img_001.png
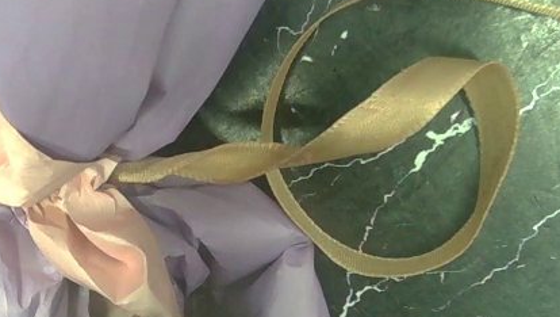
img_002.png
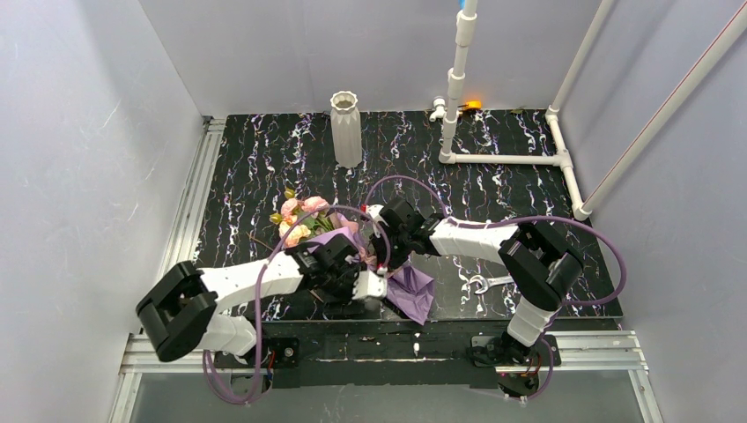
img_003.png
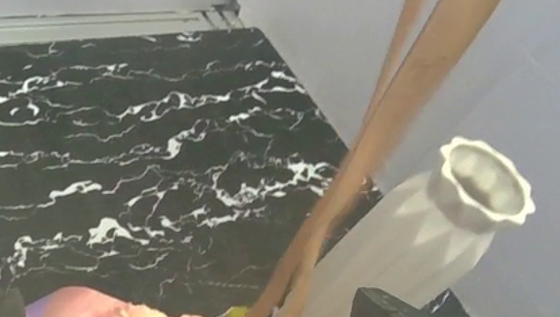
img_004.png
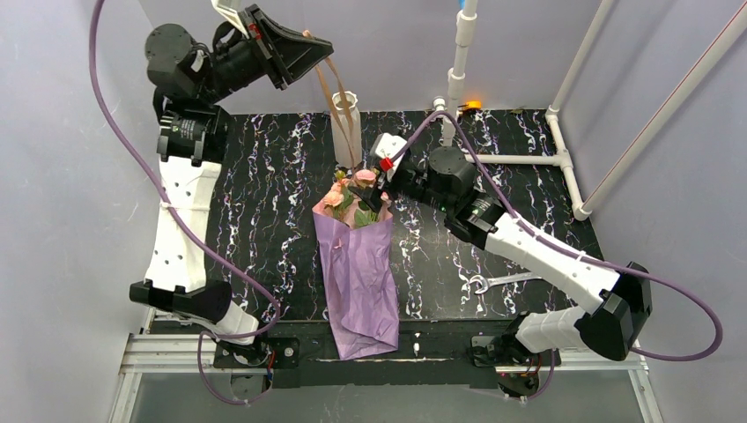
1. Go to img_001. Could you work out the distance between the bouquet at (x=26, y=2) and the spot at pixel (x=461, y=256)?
About 4.1 inches.
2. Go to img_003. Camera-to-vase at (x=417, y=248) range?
About 16.1 inches.
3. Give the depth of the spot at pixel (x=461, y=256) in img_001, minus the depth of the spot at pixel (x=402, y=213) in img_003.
-10.9 inches.
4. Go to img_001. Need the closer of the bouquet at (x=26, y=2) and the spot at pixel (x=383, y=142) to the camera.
The bouquet at (x=26, y=2).
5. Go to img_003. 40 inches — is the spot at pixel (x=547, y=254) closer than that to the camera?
Yes.
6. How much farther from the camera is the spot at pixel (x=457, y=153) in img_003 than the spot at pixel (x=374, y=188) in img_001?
11.0 inches.
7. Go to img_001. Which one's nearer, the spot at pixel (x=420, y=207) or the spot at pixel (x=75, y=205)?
The spot at pixel (x=75, y=205).
